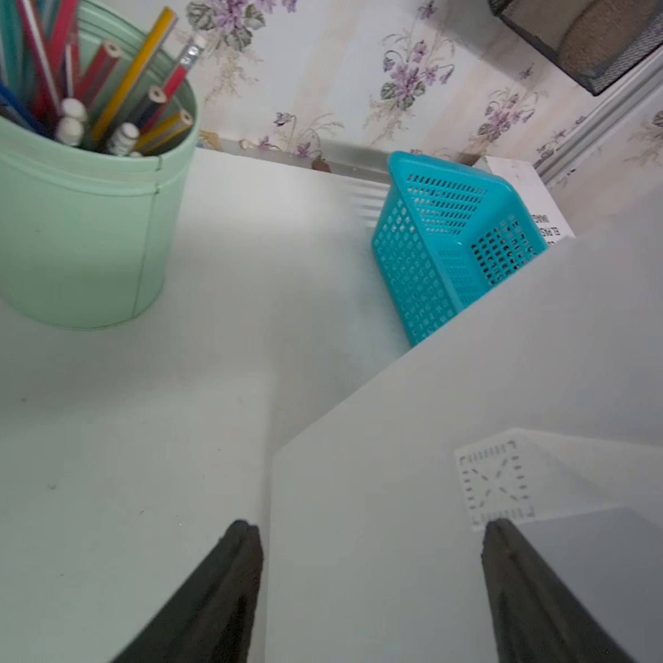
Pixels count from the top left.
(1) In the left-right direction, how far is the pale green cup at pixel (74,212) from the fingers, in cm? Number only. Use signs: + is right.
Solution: -14.6
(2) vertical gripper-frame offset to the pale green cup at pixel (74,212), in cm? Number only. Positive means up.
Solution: 5.3
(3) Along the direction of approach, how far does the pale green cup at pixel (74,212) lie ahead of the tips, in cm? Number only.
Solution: 12.2
